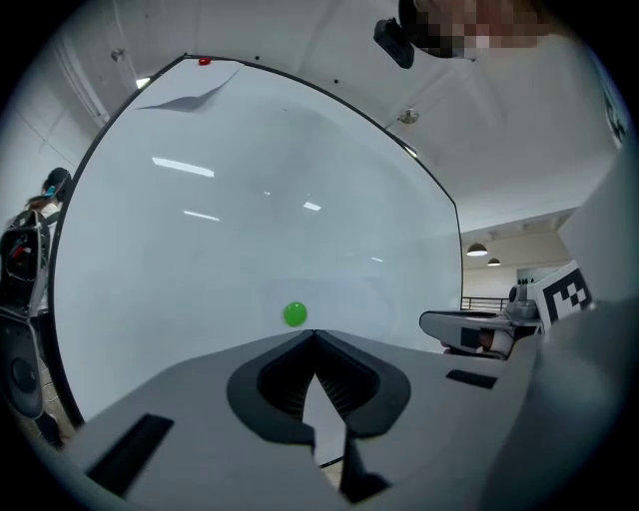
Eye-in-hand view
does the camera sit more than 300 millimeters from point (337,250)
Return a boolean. False
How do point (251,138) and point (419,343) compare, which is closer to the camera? Point (251,138).
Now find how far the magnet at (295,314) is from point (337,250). 108 millimeters.
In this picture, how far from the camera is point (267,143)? 185 millimeters.
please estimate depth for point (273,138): 190 millimeters.
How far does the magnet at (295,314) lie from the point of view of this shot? 180 millimeters.
